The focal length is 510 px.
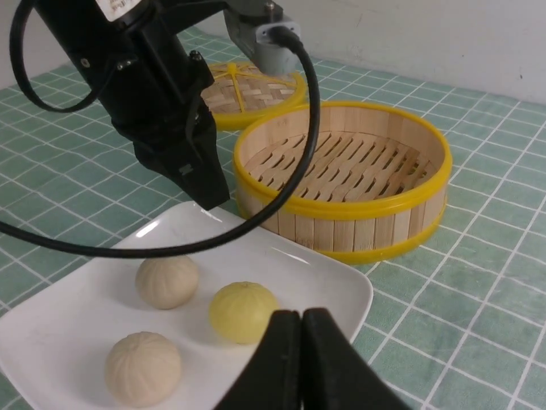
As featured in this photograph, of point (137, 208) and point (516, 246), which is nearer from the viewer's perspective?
point (516, 246)

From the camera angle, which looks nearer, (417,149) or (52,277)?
(52,277)

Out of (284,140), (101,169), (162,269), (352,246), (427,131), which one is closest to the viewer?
(162,269)

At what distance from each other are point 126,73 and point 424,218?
1.032 ft

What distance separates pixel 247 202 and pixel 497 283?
0.241 m

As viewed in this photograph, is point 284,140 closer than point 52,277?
No

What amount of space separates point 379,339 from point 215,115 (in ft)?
1.437

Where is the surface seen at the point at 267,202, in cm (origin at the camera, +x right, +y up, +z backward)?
(-0.6, 0.2, -48.2)

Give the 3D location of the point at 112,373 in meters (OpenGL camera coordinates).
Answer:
(-0.110, -0.115, -0.354)

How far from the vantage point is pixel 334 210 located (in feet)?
1.495

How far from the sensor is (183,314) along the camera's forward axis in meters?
0.438

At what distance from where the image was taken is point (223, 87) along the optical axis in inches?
31.38

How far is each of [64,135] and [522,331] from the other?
0.670 meters

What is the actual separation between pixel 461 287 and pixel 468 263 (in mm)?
36

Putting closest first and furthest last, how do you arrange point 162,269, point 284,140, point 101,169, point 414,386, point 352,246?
point 414,386
point 162,269
point 352,246
point 284,140
point 101,169

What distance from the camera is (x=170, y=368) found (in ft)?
1.185

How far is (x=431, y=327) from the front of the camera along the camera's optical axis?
41.9 centimetres

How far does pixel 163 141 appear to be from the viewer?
0.314 m

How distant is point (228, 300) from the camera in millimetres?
392

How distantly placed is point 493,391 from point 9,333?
0.374 metres

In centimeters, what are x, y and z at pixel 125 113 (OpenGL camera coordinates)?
(-8.7, 5.4, -30.7)

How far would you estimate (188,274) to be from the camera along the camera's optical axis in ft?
1.430

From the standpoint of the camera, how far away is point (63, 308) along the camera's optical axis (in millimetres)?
449
